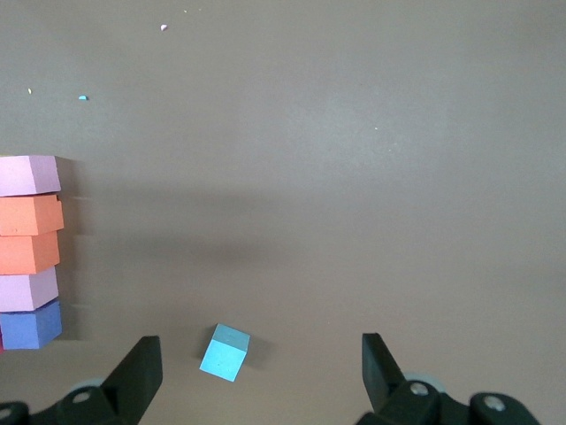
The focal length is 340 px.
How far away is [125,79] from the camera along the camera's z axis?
0.550m

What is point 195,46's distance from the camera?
0.542 m

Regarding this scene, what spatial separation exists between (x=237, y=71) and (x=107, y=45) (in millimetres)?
211

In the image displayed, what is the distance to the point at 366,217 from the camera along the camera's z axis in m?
0.581

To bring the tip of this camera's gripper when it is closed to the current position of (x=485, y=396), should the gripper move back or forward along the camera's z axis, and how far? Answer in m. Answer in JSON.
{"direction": "back", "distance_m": 0.060}

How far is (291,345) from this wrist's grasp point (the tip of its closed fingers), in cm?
48.6

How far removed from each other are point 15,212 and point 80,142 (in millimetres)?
145

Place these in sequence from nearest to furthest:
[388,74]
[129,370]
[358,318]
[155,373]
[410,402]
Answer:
[410,402], [129,370], [155,373], [388,74], [358,318]

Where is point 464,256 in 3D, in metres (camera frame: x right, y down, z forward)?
(0.312, 0.074, 0.591)

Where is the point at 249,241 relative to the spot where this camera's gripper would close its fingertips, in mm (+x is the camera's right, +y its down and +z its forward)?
(-49, -13, 424)

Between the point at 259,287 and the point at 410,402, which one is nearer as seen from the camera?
the point at 410,402

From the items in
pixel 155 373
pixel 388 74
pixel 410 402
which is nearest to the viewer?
pixel 410 402

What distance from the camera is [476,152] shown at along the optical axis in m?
0.565

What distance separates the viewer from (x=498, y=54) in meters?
0.544

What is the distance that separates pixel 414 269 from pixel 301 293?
0.661ft

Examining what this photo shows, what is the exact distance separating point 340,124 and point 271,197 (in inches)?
6.52

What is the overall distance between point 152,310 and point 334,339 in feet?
1.082

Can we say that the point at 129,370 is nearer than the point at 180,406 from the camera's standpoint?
Yes

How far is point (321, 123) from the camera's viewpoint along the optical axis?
55.9cm

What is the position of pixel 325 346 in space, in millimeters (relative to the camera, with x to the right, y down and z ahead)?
(74, 239, 616)

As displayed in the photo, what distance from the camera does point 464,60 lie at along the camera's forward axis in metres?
0.545

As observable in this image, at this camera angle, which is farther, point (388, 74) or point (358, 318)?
point (358, 318)

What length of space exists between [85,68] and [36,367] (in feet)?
1.765

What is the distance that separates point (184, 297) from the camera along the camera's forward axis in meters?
0.604

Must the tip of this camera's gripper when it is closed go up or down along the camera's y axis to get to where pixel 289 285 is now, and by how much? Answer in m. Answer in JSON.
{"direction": "down", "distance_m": 0.065}

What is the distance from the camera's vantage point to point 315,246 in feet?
1.932

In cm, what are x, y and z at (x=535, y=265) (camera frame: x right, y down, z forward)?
(43.8, 9.0, 59.3)
